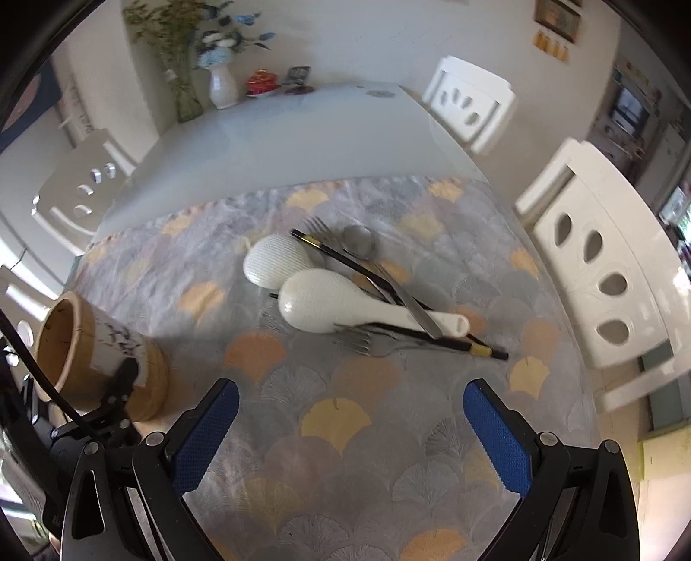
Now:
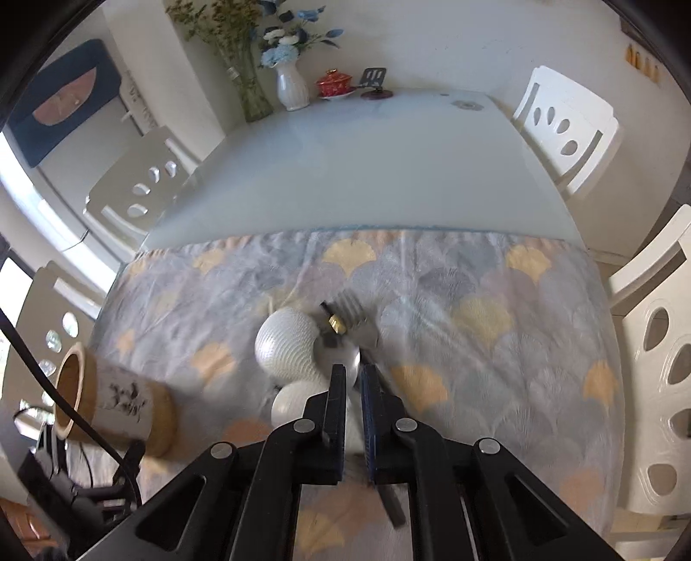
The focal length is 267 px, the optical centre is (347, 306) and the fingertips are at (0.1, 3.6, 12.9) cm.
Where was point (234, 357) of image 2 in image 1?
[223, 288]
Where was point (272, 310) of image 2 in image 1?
[251, 245]
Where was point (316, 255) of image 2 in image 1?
[279, 203]
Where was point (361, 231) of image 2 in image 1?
[312, 184]
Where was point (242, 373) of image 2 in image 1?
[233, 298]
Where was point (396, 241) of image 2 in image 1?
[342, 187]
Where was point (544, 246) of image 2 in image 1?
[455, 181]
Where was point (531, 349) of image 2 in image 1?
[462, 242]
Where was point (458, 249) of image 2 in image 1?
[390, 187]
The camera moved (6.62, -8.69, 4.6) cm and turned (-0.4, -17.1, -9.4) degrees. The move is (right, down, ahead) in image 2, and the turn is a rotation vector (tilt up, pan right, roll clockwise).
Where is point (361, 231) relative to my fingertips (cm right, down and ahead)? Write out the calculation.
Same point in image 1: (312, 184)
Lens distortion: small
With the camera's turn undone = (312, 184) rotated by (0.4, 17.1, 9.4) degrees = (413, 182)
Shift in x = 413 - 361 = 52 px
Pixels from centre = 413 - 347 = 66 px
Depth = (focal length · move right - pixels from centre · move ahead) / shift = (267 · 6.62 - 66 · 4.6) / 52 = (1767.54 - 303.6) / 52 = 1463.94 / 52 = 28.2 cm
Right of the camera ≈ 1.5 cm
Down from the camera ≈ -8.1 cm
Offset = (right, down, depth) - fingertips = (1.5, -8.1, 28.2) - (0.1, 3.6, 12.9) = (1.4, -11.7, 15.3) cm
Would the fingertips close on that exact spot? no
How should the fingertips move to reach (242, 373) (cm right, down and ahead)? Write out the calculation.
Same point in image 1: (233, 298)
Lens distortion: too large to triangulate
Depth by eye ≈ 23.6 cm
Right of the camera ≈ -10.1 cm
Down from the camera ≈ 6.5 cm
Offset = (right, down, depth) - fingertips = (-10.1, 6.5, 23.6) - (0.1, 3.6, 12.9) = (-10.2, 2.9, 10.7) cm
Would the fingertips close on that exact spot? no
